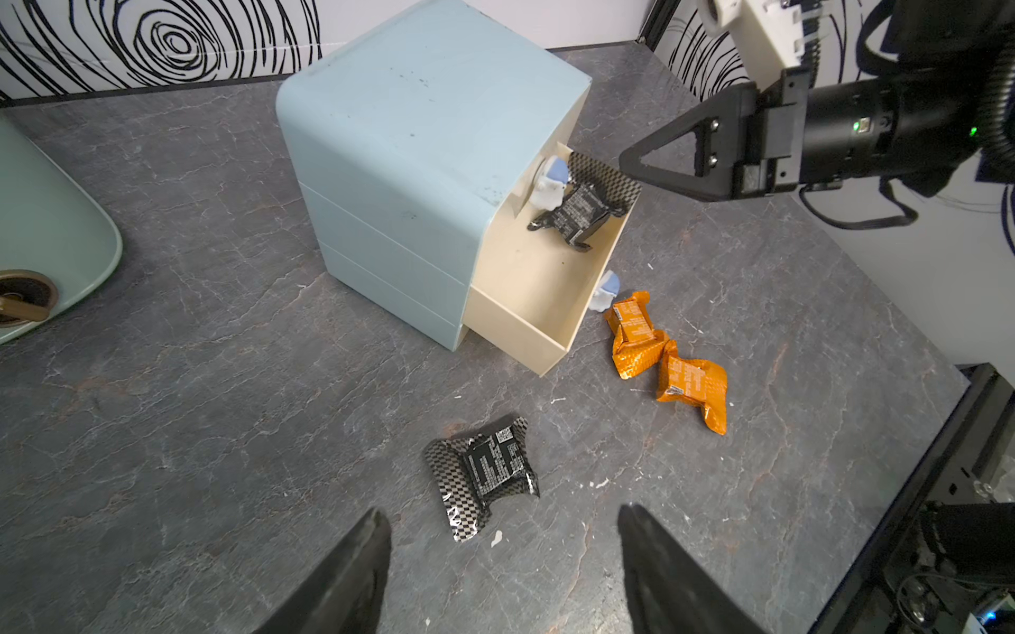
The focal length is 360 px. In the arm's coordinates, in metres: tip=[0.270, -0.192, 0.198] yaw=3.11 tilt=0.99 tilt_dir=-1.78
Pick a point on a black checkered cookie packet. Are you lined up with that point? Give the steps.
Black checkered cookie packet: at (467, 509)
Going straight down, the gripper lands at: (436, 526)
Gap right in the image: about 0.020 m
Gap up in the image: about 0.010 m
Image right, in the arm's axes = (cos(yaw), sin(yaw)) = (cos(3.11), sin(3.11)) = (-1.000, 0.032)
Image up, in the arm's axes = (-sin(yaw), cos(yaw)) = (-0.032, -1.000)
Move = gap right * image right + gap up * image up = 0.020 * (-1.000, 0.032) + 0.010 * (-0.032, -1.000) = (-0.020, -0.009) m
Target = tip + move = (0.270, -0.192) + (-0.020, -0.009) = (0.250, -0.201) m
Length of the move = sqrt((-0.020)^2 + (-0.009)^2) = 0.022 m
Lined up (within 0.02 m)? 0.022 >= 0.02, so no
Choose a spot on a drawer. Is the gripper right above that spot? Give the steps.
Drawer: at (533, 280)
Going straight down, the gripper lands at: (436, 526)
Gap right in the image: about 0.060 m
Gap up in the image: about 0.168 m
Image right, in the arm's axes = (cos(yaw), sin(yaw)) = (cos(3.11), sin(3.11)) = (-1.000, 0.032)
Image up, in the arm's axes = (-sin(yaw), cos(yaw)) = (-0.032, -1.000)
Move = gap right * image right + gap up * image up = 0.060 * (-1.000, 0.032) + 0.168 * (-0.032, -1.000) = (-0.065, -0.166) m
Target = tip + move = (0.270, -0.192) + (-0.065, -0.166) = (0.205, -0.358) m
Length of the move = sqrt((-0.065)^2 + (-0.166)^2) = 0.178 m
Lined up (within 0.02 m)? 0.178 >= 0.02, so no
